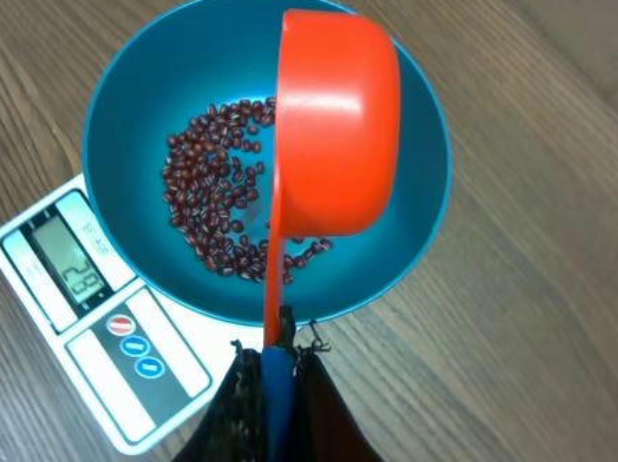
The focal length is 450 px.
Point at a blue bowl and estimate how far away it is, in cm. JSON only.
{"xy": [198, 60], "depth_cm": 24.8}
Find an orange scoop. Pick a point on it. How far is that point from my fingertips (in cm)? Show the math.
Where the fingertips would meet: at (290, 375), depth ≈ 9.5 cm
Orange scoop: at (337, 137), depth ≈ 10.3 cm
Ahead = object depth - fingertip depth = 10.3 - 9.5 = 0.8 cm
Right of the fingertips ≈ 1.1 cm
Down from the fingertips ≈ -5.2 cm
Total distance = √(ahead² + right² + down²) = √(0.8² + 1.1² + (-5.2)²) = 5.4 cm
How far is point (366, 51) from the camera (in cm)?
10.5
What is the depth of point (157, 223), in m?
0.241
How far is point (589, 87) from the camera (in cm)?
36.8
